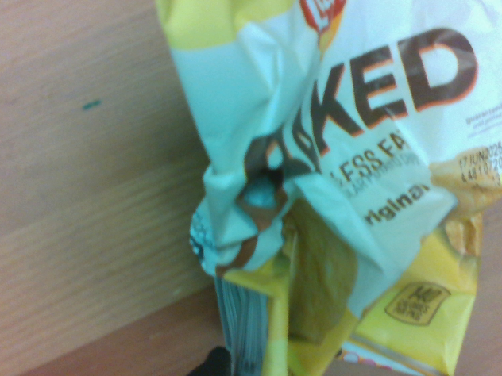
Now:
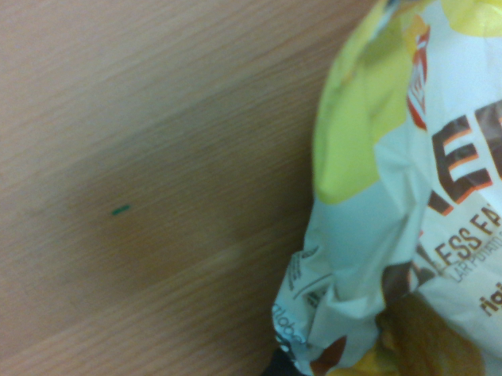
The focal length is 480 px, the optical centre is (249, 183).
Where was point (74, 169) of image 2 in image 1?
[48, 60]
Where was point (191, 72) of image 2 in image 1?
out of view
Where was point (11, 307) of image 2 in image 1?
out of view
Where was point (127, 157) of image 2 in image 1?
[101, 52]
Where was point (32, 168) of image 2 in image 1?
[8, 56]
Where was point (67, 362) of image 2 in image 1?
[33, 255]
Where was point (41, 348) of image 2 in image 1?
[9, 238]
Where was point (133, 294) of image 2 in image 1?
[101, 192]
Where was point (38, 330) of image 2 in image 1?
[7, 220]
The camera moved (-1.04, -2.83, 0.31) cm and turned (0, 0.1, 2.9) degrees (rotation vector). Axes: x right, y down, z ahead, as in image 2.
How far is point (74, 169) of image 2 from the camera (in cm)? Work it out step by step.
Match in image 1: (48, 60)
Lens distortion: small
Corrected for the turn = (48, 60) rotated by (0, -0.1, -2.9) degrees = (41, 70)
Disparity in y = 70 − 169 = -99 px
Pixels from centre = 70 − 183 = -113 px
Depth = (focal length × move down − pixels from centre × move ahead) ÷ disparity = (480 × (-2.83) − (-113) × 0.31) ÷ (-99) = (-1358.4 − (-35.03)) ÷ (-99) = -1323.37 ÷ (-99) = 13.4 cm
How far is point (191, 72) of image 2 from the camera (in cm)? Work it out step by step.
Match in image 1: out of view, so can't triangulate
Estimated depth ≈ 13.6 cm
